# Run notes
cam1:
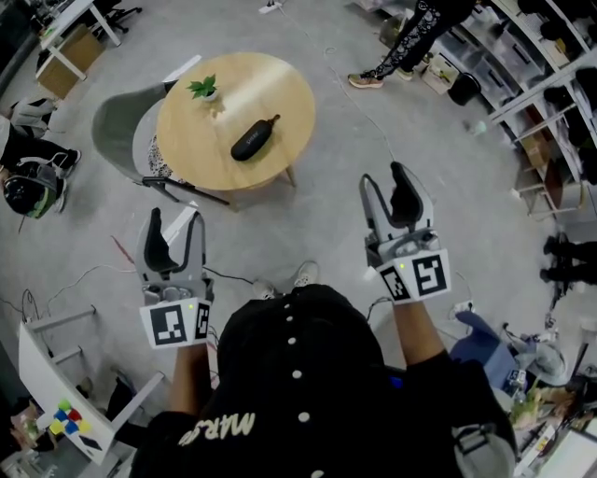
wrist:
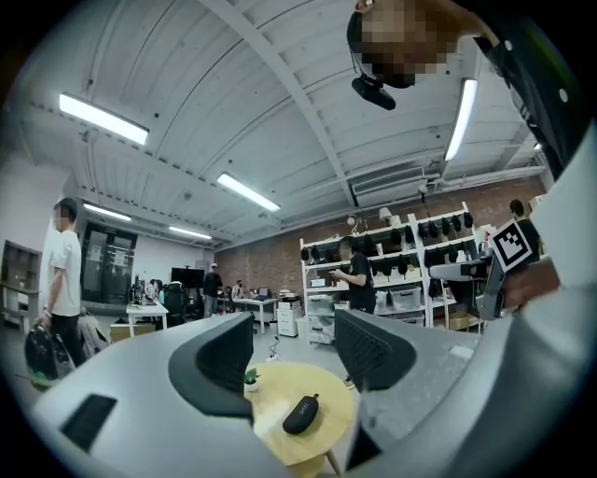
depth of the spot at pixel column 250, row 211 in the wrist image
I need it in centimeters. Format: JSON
{"estimate_cm": 312}
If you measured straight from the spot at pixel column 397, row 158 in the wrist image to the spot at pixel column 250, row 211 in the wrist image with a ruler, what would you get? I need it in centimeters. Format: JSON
{"estimate_cm": 308}
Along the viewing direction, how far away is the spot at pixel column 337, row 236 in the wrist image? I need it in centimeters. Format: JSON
{"estimate_cm": 260}
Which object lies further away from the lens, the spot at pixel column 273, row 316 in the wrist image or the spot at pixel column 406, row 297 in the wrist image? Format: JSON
{"estimate": "spot at pixel column 273, row 316 in the wrist image"}
